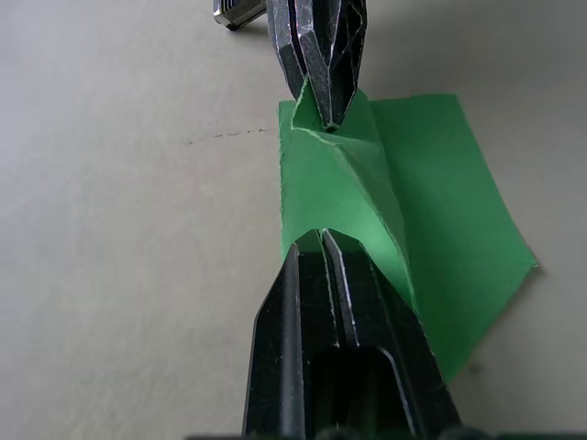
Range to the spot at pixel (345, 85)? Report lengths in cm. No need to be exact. 12 centimetres.
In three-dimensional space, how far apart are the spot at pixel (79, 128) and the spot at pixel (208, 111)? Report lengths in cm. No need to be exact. 6 centimetres.
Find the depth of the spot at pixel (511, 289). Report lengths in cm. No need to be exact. 10 centimetres.
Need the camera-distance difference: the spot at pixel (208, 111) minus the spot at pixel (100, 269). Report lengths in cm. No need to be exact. 4 centimetres.
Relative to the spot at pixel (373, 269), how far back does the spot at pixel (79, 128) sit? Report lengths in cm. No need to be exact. 9 centimetres.
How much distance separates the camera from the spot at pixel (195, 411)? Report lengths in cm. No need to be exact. 9 centimetres.
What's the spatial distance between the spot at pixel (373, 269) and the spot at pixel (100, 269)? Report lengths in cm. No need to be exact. 9 centimetres.
